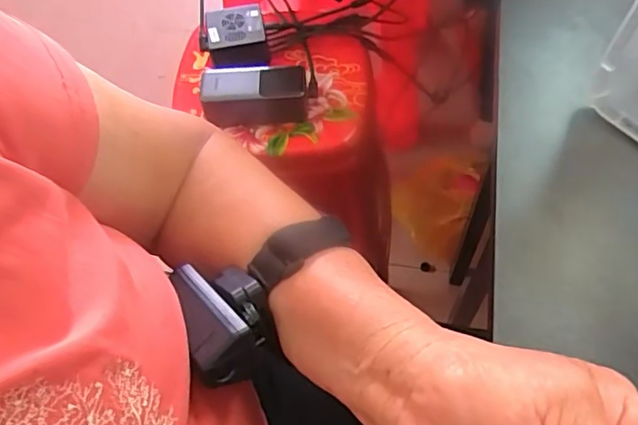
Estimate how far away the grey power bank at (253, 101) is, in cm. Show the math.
Edge pixels: (199, 97), (306, 92)
Real span: about 13.8 cm
Apparent span = sqrt((306 - 199)^2 + (97 - 92)^2) = 107 px
Focal length: about 560 px
Distance = focal length * real span / apparent span = 560 * 13.8 / 107 = 72.2 cm
